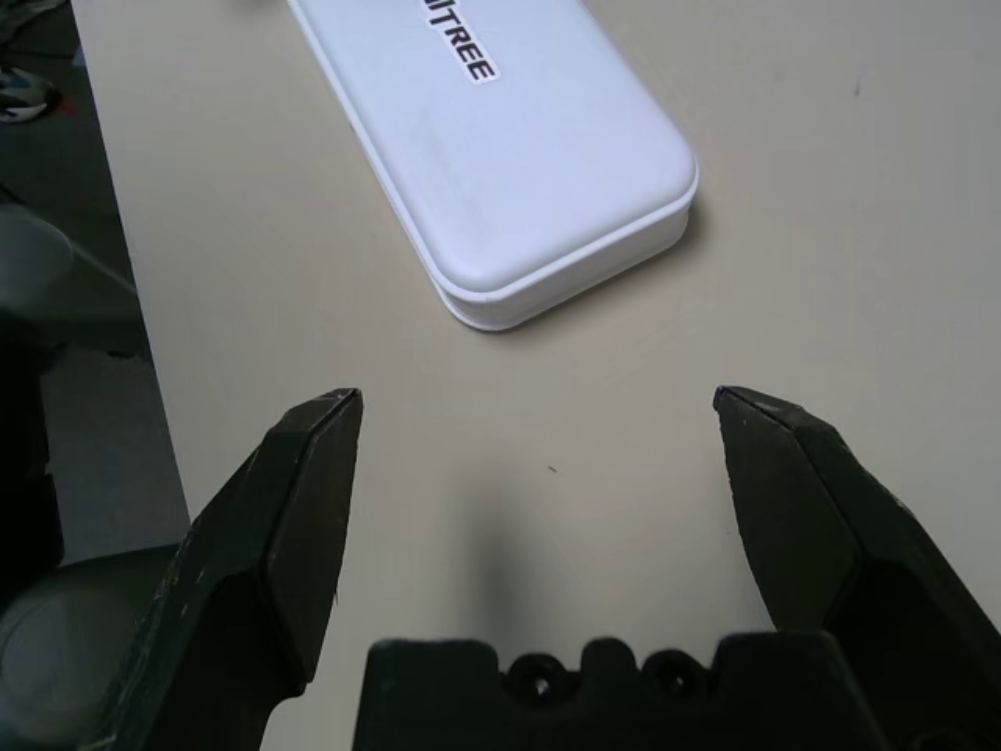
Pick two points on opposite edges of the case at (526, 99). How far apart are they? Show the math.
Real span ≈ 8.5 cm
Edge pixels: (377, 177), (617, 53)
Span in pixels = sqrt((617 - 377)^2 + (177 - 53)^2) = 270 px
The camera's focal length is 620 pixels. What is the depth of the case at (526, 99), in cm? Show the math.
Depth = focal length * real span / span in pixels = 620 * 8.5 / 270 = 19.5 cm
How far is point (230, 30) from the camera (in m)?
0.25
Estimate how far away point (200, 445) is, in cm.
19.3
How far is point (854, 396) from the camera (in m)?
0.18
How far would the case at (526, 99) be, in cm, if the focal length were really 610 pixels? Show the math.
Depth = focal length * real span / span in pixels = 610 * 8.5 / 270 = 19.2 cm
